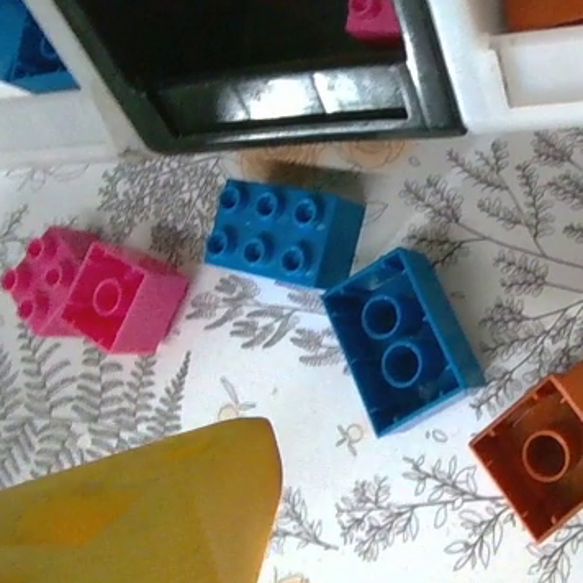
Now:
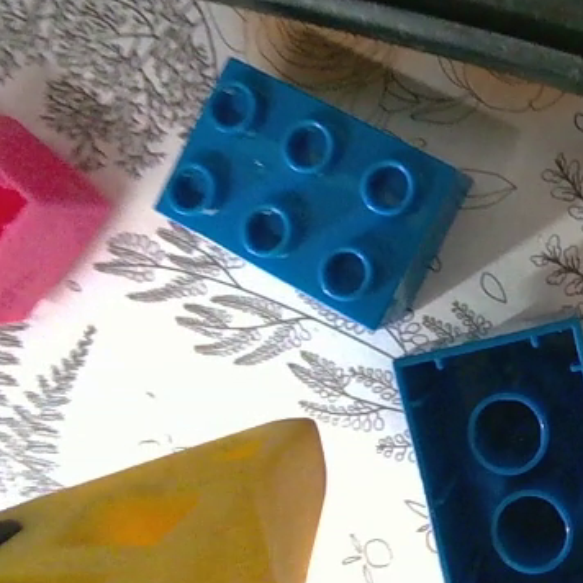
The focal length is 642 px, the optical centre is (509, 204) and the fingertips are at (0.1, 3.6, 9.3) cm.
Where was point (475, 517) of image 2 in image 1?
[377, 367]
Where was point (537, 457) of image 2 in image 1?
[397, 324]
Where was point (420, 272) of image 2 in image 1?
[340, 259]
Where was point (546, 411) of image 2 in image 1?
[397, 300]
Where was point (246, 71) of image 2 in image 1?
[235, 182]
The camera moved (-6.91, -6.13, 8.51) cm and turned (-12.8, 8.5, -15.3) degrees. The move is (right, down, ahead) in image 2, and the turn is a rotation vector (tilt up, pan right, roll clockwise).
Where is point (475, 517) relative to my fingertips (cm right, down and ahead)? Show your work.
In image 1: (377, 367)
Lens distortion: small
With the camera's turn undone = (377, 367) rotated by (12.8, -8.5, 15.3) degrees = (259, 172)
Shift in y = 172 − 517 = -345 px
Pixels from centre = 172 − 204 = -32 px
Depth = (focal length × move down − pixels from centre × move ahead) / shift = (642 × (-6.13) − (-32) × 8.51) / (-345) = (-3935.46 − (-272.32)) / (-345) = -3663.14 / (-345) = 10.6 cm
Right of the camera = (x − centre x) × depth / focal length = (475 − 509) × 10.6 / 642 = -0.6 cm
Down from the camera = (y − centre y) × depth / focal length = (517 − 204) × 10.6 / 642 = 5.2 cm
Offset = (right, down, depth) − fingertips = (-0.6, 5.2, 10.6) − (0.1, 3.6, 9.3) = (-0.7, 1.6, 1.3) cm
Is that point where the fingertips would close? no
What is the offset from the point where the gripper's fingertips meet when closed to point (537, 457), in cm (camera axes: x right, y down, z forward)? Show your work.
In image 1: (397, 324)
Lens distortion: small
With the camera's turn undone = (397, 324) rotated by (12.8, -8.5, 15.3) degrees = (288, 135)
Shift in y = 135 − 457 = -322 px
Pixels from centre = 135 − 204 = -69 px
Depth = (focal length × move down − pixels from centre × move ahead) / shift = (642 × (-6.13) − (-69) × 8.51) / (-322) = (-3935.46 − (-587.19)) / (-322) = -3348.27 / (-322) = 10.4 cm
Right of the camera = (x − centre x) × depth / focal length = (537 − 509) × 10.4 / 642 = 0.5 cm
Down from the camera = (y − centre y) × depth / focal length = (457 − 204) × 10.4 / 642 = 4.1 cm
Offset = (right, down, depth) − fingertips = (0.5, 4.1, 10.4) − (0.1, 3.6, 9.3) = (0.4, 0.5, 1.1) cm
Is that point where the fingertips would close? maybe
